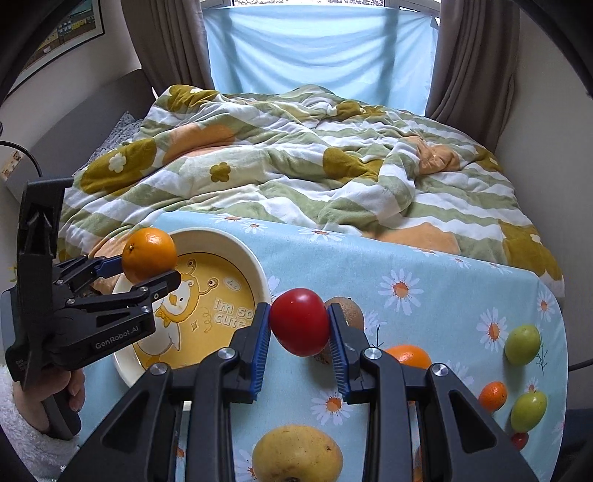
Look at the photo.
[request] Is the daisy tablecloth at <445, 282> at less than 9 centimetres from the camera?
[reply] no
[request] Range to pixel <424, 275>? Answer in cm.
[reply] 24 centimetres
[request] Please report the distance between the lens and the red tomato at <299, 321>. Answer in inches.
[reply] 4 inches
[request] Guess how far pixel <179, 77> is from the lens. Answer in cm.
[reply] 90 centimetres
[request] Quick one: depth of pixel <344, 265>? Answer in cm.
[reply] 26 centimetres
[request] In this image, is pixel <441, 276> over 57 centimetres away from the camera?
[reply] no
